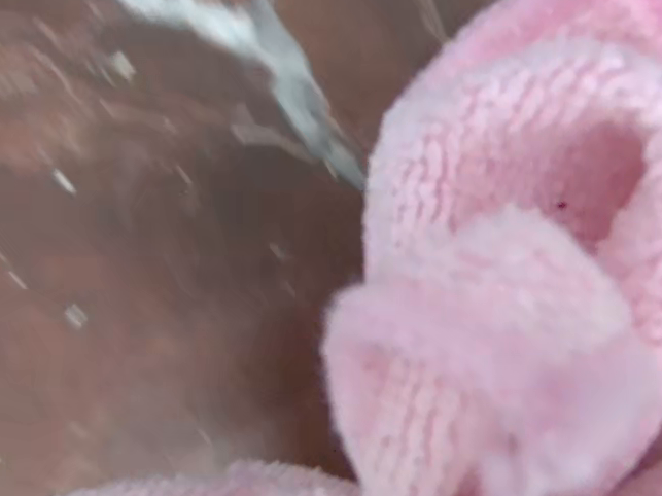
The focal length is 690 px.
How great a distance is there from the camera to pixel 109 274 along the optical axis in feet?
0.486

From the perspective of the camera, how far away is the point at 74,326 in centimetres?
15.2

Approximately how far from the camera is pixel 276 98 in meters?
0.135

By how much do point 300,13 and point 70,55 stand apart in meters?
0.044

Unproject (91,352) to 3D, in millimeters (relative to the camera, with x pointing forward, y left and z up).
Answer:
(153, 48, -20)

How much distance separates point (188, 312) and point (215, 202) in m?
0.022

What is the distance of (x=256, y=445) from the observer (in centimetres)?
15.1

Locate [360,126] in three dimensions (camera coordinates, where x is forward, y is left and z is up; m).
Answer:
(0.133, -0.007, 0.021)

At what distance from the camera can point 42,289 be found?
15.1 cm

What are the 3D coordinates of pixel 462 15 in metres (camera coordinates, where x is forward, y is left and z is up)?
(0.126, -0.025, 0.039)

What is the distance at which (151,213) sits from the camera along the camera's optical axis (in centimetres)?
14.4

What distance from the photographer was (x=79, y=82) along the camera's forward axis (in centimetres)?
14.1

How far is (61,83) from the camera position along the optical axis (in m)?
0.142

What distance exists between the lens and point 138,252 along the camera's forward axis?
14.6 centimetres

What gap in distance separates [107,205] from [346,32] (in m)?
0.056
